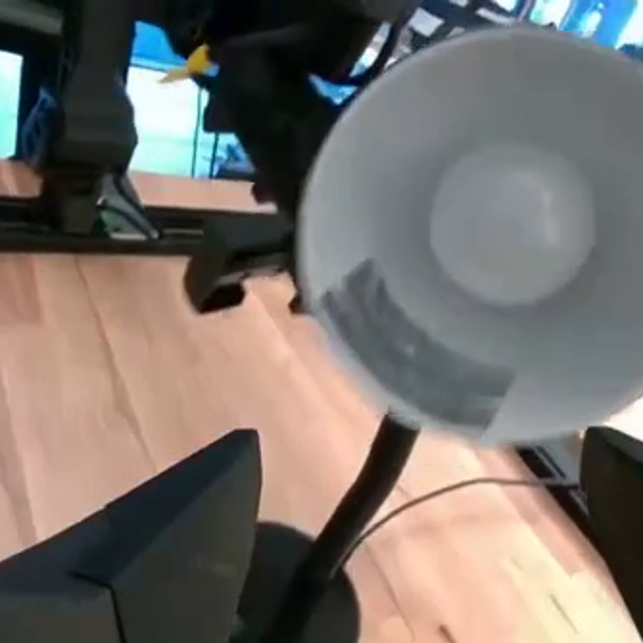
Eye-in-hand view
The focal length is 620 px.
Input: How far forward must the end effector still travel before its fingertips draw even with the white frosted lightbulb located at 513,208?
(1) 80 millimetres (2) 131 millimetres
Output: 2
